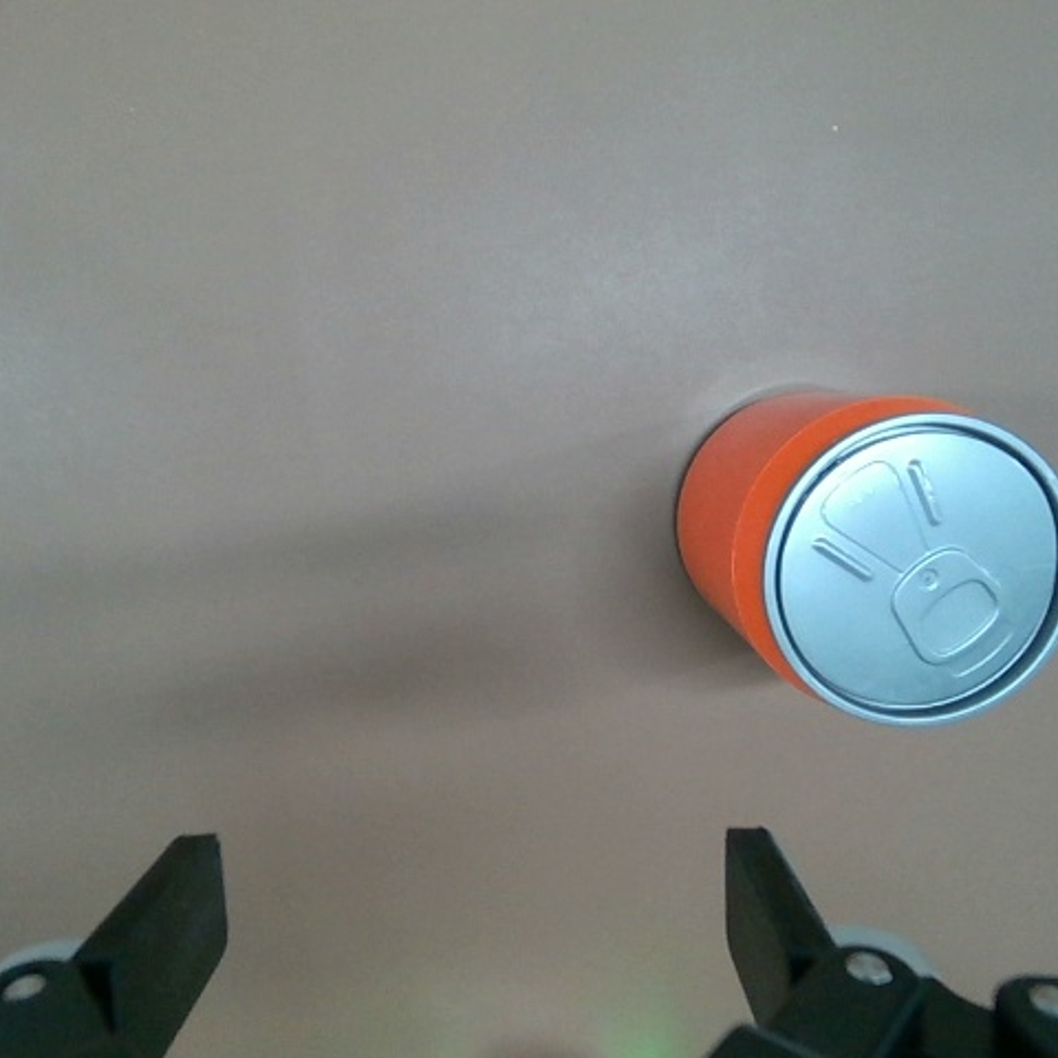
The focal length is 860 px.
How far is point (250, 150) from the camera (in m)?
0.59
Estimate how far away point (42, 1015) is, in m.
0.10
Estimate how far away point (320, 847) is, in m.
0.68
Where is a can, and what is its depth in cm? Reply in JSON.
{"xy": [887, 541], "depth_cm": 43.3}
